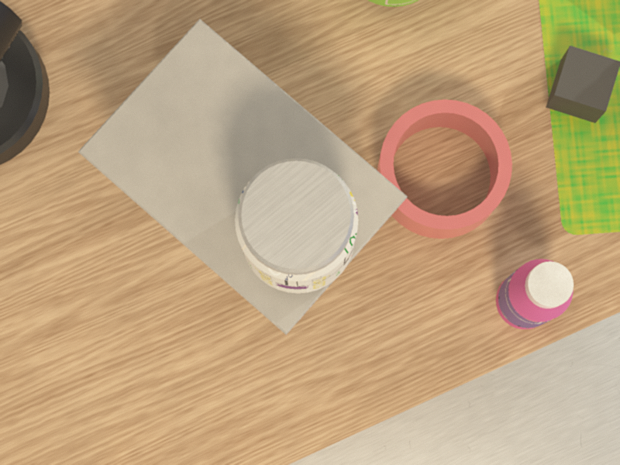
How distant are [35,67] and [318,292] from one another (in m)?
0.298

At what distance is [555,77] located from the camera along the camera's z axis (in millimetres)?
1052

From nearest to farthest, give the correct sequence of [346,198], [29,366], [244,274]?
[346,198] → [244,274] → [29,366]

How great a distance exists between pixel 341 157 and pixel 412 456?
3.065ft

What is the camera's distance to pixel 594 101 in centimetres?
101.0

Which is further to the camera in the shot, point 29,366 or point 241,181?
point 29,366

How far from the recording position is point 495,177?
1.005 metres

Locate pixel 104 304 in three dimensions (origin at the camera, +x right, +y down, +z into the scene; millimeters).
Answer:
(-154, 54, 1030)

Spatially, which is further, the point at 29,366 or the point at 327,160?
the point at 29,366

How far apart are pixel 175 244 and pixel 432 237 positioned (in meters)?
0.192

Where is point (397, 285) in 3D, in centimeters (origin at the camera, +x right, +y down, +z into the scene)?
(6.6, 4.0, 103.1)

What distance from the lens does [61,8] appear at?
3.489 ft

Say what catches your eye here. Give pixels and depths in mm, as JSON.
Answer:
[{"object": "jar", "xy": [297, 225], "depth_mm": 789}]

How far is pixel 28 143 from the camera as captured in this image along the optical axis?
104.1 centimetres

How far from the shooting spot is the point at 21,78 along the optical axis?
1020 mm

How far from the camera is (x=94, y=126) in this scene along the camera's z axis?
1.050 meters

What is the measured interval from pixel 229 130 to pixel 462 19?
256 millimetres

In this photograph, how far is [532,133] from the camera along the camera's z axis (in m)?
1.047
